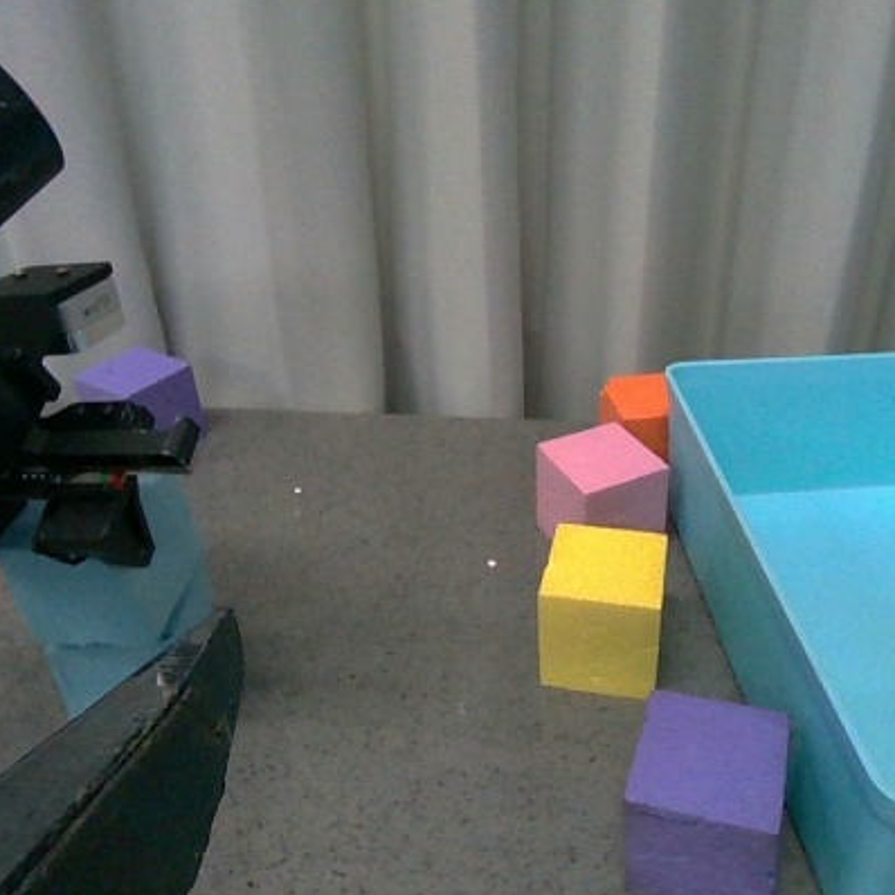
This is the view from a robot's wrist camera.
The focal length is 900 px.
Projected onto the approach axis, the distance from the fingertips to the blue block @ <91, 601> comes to 22.1 cm.
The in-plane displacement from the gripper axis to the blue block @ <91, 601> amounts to 19.4 cm left and 18.8 cm down.
